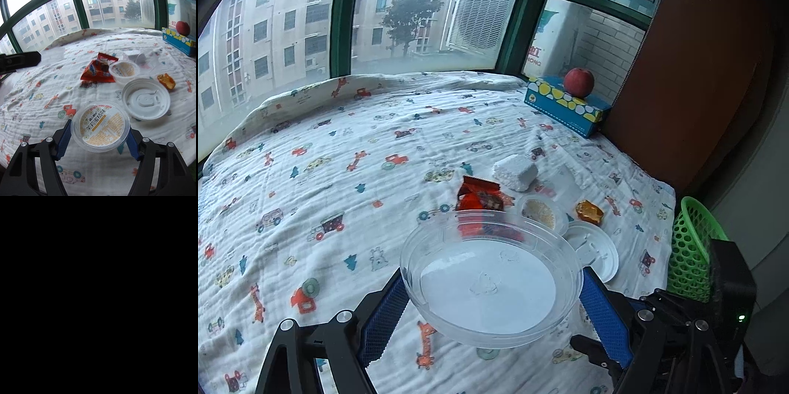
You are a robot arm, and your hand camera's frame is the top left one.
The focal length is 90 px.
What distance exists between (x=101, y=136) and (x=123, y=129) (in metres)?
0.025

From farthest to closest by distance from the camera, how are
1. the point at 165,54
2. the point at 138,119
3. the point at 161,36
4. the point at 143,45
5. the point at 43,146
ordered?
the point at 161,36
the point at 143,45
the point at 165,54
the point at 138,119
the point at 43,146

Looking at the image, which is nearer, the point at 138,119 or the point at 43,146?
the point at 43,146

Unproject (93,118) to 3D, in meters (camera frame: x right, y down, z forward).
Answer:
(-0.005, 0.025, 0.114)

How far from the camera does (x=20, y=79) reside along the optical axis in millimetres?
407

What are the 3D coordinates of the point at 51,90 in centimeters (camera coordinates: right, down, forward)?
(-13.7, -2.3, 24.9)

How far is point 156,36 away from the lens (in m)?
0.423

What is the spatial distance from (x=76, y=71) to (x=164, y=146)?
28.5cm

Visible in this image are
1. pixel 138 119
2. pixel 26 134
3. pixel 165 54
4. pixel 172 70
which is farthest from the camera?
pixel 165 54

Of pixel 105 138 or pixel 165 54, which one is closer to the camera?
pixel 105 138

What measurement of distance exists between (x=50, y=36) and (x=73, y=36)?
0.659ft

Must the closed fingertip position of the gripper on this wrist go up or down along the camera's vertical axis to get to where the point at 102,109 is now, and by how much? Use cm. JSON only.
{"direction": "up", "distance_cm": 2.0}

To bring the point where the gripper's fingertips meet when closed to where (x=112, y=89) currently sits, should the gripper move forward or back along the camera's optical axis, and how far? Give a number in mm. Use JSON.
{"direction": "forward", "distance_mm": 73}

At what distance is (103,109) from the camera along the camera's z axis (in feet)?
0.390

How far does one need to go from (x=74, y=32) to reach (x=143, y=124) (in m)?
0.659

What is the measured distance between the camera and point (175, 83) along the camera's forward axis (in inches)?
6.77

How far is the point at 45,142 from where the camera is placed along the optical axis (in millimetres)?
68

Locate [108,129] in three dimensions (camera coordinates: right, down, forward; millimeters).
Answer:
(12, 34, 98)

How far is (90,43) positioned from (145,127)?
0.474 meters

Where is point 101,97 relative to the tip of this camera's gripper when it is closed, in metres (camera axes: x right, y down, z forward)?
(0.006, -0.037, 0.065)

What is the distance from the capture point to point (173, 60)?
23.1 cm

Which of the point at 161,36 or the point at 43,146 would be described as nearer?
the point at 43,146

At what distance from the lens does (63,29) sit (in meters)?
0.511

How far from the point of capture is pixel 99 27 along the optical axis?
0.533 metres

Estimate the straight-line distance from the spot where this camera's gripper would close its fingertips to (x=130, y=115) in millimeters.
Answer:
63

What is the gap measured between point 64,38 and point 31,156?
69.4 cm

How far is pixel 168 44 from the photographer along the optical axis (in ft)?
1.082
